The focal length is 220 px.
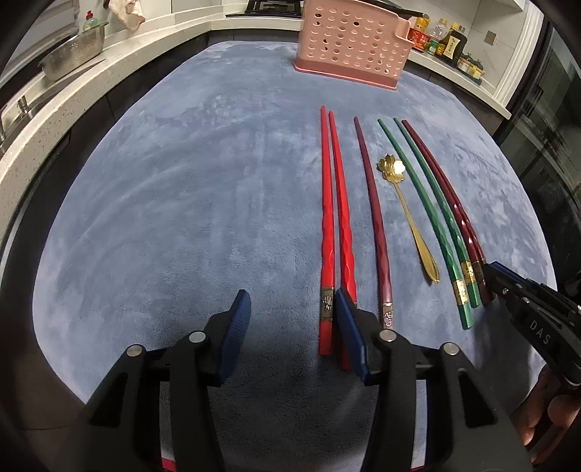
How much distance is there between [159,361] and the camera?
0.065m

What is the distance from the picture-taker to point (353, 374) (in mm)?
105

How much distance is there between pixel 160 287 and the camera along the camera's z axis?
0.117m

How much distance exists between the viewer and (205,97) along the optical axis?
22.2 cm

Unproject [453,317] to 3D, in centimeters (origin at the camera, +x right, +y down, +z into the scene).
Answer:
(12.0, 6.0, 12.5)

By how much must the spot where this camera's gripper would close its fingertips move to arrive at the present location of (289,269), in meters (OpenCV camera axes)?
(0.000, -0.014, 0.002)

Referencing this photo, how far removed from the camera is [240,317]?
0.097 meters

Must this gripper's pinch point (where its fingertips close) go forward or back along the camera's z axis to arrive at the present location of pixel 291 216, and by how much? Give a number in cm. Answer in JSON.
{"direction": "forward", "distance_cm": 2.0}

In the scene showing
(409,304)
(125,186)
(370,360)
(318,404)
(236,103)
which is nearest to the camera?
(370,360)

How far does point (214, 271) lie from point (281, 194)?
0.234 feet

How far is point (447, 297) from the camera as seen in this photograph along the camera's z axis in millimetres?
132

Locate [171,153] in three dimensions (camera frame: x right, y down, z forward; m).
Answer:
(-0.107, -0.074, 0.170)

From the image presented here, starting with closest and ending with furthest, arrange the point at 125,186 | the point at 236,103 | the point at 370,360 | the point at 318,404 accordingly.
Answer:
the point at 370,360, the point at 318,404, the point at 125,186, the point at 236,103

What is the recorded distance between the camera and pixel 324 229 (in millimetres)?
147

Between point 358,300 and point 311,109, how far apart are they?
20.6 cm

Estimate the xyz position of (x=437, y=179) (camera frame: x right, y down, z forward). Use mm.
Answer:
(154, -59, 192)

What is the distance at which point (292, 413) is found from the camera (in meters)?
0.092

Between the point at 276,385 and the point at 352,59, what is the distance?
1.328ft

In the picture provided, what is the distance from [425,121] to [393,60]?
12.2cm

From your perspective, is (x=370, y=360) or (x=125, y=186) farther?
(x=125, y=186)

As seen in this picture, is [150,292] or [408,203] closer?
[150,292]

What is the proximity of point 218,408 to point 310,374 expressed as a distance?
5.5cm

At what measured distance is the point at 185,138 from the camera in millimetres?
181

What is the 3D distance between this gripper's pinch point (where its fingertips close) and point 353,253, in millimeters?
48

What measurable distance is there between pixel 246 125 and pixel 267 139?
0.033 m

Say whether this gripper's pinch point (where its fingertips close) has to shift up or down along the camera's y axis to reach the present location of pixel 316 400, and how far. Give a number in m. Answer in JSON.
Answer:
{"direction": "down", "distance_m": 0.055}

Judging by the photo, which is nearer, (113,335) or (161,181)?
(113,335)
